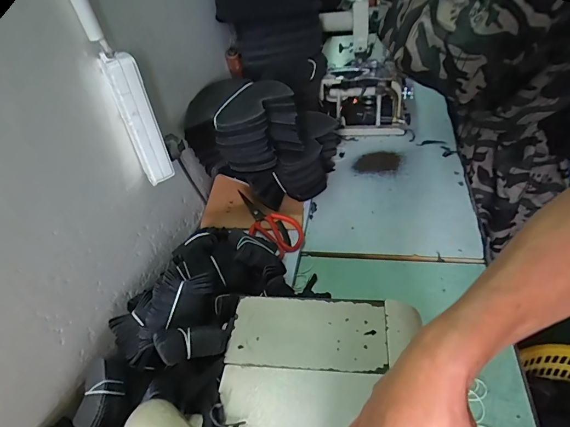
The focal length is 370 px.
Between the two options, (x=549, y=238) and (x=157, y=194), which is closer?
(x=549, y=238)

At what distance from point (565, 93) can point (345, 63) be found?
0.507 meters

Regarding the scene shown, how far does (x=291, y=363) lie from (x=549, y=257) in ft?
0.876

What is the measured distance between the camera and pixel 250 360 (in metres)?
0.410

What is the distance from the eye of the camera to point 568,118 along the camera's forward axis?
2.092 ft

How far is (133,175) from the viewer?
21.33 inches

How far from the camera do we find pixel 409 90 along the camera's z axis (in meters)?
0.958

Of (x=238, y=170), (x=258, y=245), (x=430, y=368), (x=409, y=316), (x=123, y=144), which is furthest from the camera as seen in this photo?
(x=238, y=170)

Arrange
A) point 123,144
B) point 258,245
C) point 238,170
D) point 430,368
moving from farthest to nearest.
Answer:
point 238,170
point 258,245
point 123,144
point 430,368

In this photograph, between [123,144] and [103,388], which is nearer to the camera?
[103,388]

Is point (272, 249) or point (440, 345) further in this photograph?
point (272, 249)

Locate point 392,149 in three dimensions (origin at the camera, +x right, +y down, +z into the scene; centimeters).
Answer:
(25.8, -15.4, 89.2)

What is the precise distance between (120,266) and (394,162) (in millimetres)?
617

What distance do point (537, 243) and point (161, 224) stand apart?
21.05 inches

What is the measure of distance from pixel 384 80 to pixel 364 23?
12.9 centimetres

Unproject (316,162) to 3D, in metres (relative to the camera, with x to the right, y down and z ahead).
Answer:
(0.064, -0.104, 0.757)

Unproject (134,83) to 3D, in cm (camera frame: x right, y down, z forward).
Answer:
(-18.4, -15.8, 45.3)

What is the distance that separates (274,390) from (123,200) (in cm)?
32.8

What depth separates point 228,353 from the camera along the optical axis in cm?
41.9

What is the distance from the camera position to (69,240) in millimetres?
432

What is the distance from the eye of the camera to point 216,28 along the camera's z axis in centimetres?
80.6

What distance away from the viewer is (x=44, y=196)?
0.401 meters

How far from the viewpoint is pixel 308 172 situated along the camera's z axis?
755 millimetres
